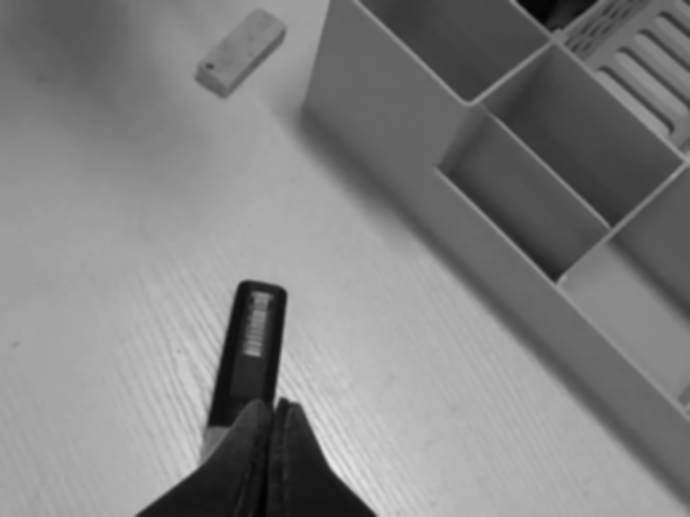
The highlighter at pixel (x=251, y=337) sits 33.5 centimeters from the camera.
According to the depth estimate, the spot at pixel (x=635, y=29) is 49.0 centimeters from the camera.
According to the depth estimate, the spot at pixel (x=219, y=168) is 38.6 centimeters from the camera.
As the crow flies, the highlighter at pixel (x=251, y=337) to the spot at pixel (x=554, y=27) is 21.7 centimeters.
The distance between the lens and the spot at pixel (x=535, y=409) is 36.3 centimeters.
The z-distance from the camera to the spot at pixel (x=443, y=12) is 38.4 centimeters.
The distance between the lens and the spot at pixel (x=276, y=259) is 36.9 centimeters.
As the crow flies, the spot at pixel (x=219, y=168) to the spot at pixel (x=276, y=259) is 5.8 centimeters.
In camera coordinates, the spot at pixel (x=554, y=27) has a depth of 39.0 centimeters.
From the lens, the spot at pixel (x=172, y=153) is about 38.3 centimeters away.
